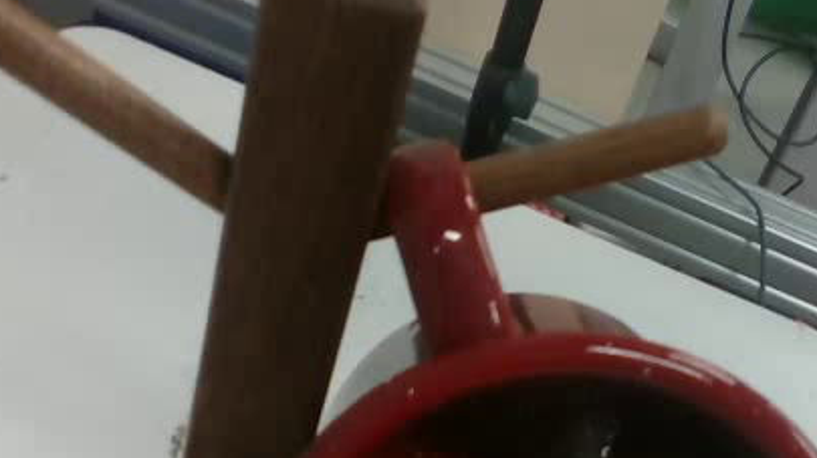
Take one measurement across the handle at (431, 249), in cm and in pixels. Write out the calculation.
Actual size ≈ 1.3 cm
Opposite edges: (402, 258), (484, 235)
Size in the image = √((484 − 402)² + (258 − 235)²) = 85 px
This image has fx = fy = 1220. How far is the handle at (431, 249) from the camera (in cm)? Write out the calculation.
Depth = focal length × actual size ÷ size in the image = 1220 × 1.3 ÷ 85 = 18.7 cm
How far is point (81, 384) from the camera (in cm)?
50.7
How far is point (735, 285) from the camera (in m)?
0.906
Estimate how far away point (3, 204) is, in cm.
57.3
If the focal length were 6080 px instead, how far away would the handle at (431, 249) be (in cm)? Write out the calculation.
Depth = focal length × actual size ÷ size in the image = 6080 × 1.3 ÷ 85 = 93.0 cm
